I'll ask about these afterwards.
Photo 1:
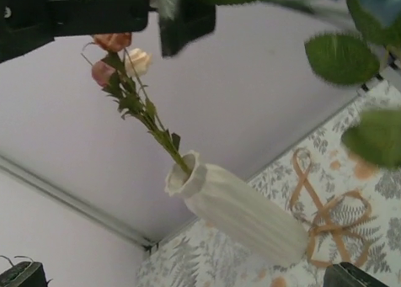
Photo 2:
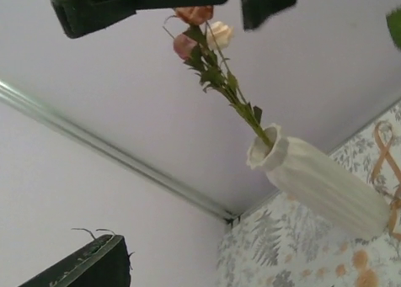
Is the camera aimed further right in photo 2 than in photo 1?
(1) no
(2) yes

1

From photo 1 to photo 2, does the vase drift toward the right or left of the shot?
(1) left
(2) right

2

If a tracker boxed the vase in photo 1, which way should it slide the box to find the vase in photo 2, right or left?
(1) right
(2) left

1

